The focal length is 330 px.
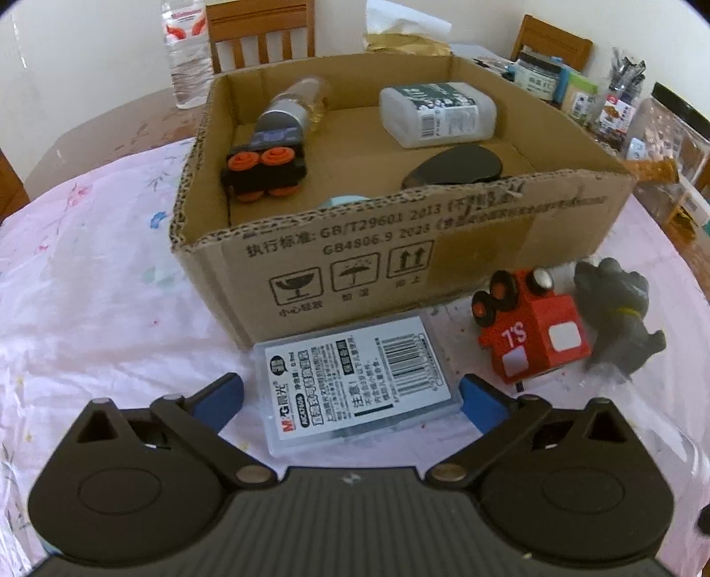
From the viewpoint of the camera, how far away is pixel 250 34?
79.4 cm

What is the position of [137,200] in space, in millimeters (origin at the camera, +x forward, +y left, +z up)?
(233, 185, 85)

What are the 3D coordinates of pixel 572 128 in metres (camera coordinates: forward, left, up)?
(0.176, -0.160, 0.123)

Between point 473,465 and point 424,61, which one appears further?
point 424,61

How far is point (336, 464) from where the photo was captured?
12.8 centimetres

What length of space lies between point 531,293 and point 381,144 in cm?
18.3

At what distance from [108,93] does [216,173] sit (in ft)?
4.022

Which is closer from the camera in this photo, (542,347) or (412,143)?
(542,347)

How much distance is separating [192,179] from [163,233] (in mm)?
114

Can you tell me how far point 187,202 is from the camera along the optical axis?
111 mm

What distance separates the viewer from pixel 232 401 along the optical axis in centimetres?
12.8

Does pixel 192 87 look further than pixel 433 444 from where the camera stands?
Yes

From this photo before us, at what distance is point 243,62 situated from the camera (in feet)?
2.850

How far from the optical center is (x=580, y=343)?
0.111m

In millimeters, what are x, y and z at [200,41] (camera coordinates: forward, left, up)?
(292, 192, 327)

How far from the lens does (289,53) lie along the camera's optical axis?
896 mm

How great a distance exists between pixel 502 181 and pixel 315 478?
0.399 ft

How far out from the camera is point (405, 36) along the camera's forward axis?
0.370 m

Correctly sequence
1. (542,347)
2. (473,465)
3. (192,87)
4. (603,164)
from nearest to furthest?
(473,465)
(542,347)
(603,164)
(192,87)

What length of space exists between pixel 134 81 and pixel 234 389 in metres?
1.289

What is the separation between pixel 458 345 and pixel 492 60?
640mm

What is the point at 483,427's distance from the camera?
111 mm

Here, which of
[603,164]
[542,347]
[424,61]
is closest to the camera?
[542,347]
